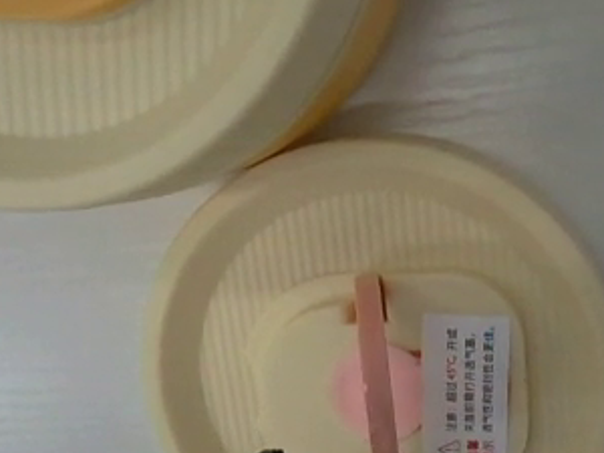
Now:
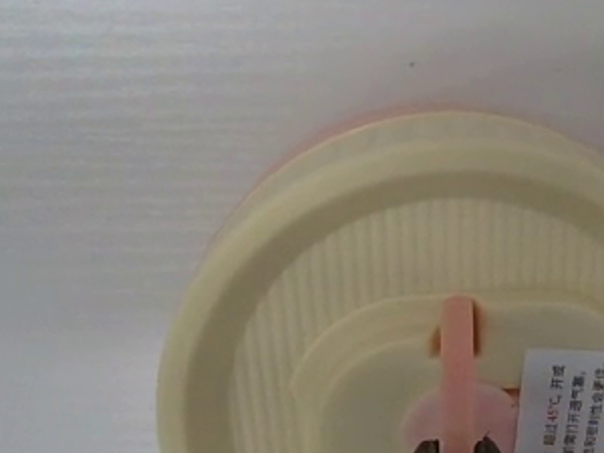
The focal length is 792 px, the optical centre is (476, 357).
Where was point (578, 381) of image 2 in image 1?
moved
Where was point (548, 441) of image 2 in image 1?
moved
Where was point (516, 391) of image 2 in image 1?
moved
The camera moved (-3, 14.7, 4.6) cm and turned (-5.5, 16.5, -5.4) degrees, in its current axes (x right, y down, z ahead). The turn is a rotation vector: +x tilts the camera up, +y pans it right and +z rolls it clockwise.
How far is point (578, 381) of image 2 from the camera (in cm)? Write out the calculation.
Match in image 1: it moved, so can't triangulate
Depth ≈ 15.7 cm
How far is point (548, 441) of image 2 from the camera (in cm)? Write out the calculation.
Match in image 1: it moved, so can't triangulate
Depth ≈ 16.1 cm
